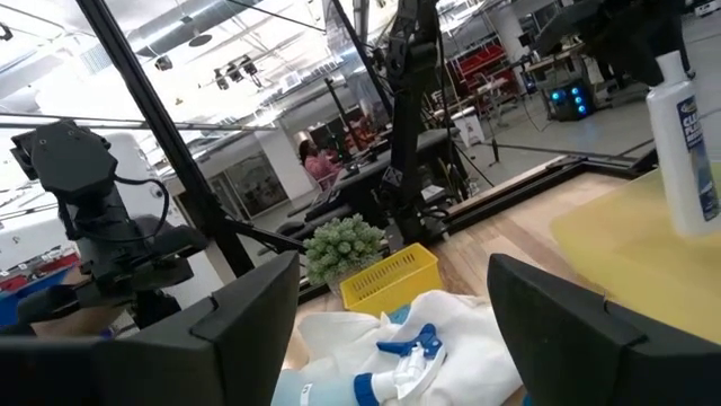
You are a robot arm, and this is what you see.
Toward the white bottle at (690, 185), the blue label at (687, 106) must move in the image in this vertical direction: down.
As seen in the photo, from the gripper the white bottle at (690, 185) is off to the right.
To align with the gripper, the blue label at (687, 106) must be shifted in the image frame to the left.
